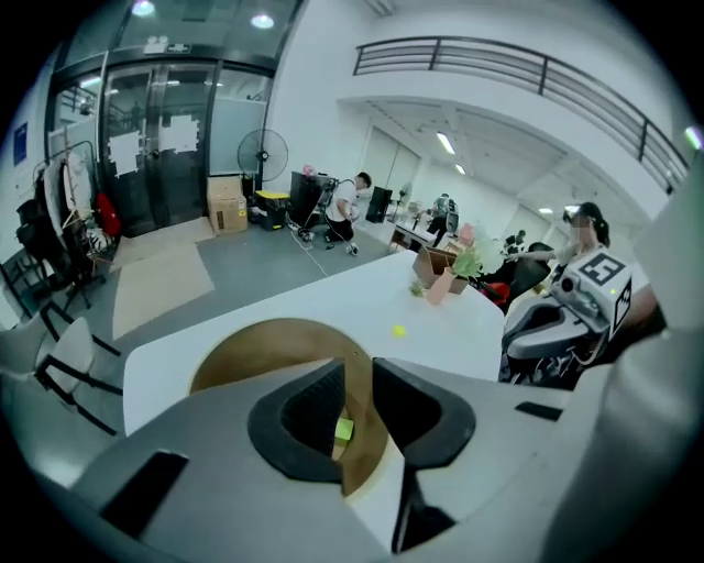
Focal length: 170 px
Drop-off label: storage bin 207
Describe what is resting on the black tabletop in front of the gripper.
The tabletop is white rather than black, and a round brown bowl and a plant are among the things on it.

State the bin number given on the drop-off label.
The drop-off label gives bin number 207.

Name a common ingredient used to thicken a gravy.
Cornstarch is commonly used to thicken a gravy.

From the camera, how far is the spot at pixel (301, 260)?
1.928 m.

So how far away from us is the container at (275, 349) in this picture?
Roughly 0.178 m from the viewpoint.

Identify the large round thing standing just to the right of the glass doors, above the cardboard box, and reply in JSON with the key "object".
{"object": "fan"}

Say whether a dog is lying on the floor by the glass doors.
No, there is no dog on the floor by the glass doors.

